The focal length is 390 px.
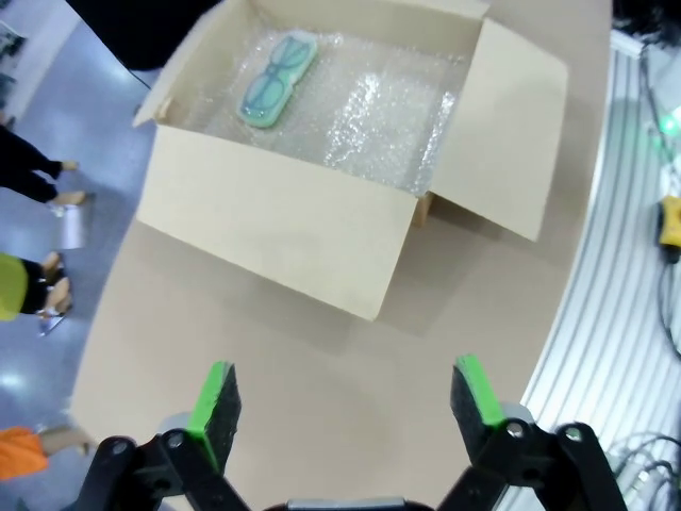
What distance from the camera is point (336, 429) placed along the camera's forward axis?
418 millimetres

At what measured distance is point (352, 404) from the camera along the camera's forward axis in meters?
0.42

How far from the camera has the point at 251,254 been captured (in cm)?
40.3

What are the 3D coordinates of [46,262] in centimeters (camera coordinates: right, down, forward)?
(-155.1, 0.6, 162.0)

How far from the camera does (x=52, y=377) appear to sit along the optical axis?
1.59 meters

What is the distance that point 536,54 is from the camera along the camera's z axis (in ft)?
1.20

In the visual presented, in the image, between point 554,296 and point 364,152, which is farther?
point 364,152

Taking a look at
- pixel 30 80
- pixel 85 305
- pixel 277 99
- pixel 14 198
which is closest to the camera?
pixel 277 99

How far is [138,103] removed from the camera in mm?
1816

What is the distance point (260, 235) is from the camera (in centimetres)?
39.9

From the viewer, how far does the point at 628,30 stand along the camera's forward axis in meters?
0.58

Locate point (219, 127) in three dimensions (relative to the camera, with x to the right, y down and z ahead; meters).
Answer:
(-0.175, -0.194, 0.519)

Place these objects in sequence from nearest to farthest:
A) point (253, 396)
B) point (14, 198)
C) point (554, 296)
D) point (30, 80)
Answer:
1. point (554, 296)
2. point (253, 396)
3. point (14, 198)
4. point (30, 80)

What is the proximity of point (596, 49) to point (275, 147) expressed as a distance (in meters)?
0.52

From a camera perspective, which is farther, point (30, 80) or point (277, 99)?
point (30, 80)

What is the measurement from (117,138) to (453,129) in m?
2.04

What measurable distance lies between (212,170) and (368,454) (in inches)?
14.56

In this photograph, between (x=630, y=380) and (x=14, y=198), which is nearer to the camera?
(x=630, y=380)

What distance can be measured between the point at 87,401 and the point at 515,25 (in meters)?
0.89

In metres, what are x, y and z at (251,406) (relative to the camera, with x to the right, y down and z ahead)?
(-0.109, 0.178, 0.443)

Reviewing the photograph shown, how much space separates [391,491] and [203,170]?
430 mm

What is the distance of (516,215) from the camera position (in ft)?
1.12

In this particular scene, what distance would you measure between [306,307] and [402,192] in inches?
7.24
